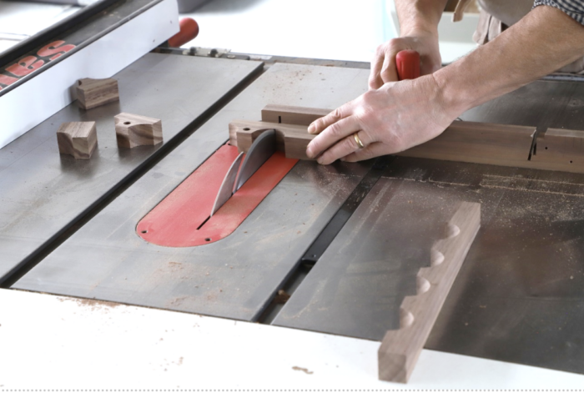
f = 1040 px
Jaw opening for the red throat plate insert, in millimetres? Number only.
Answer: 88
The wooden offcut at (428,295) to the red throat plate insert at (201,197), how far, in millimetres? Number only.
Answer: 362
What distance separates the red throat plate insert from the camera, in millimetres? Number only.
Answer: 1278
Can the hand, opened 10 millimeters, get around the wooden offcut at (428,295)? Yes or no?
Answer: No.
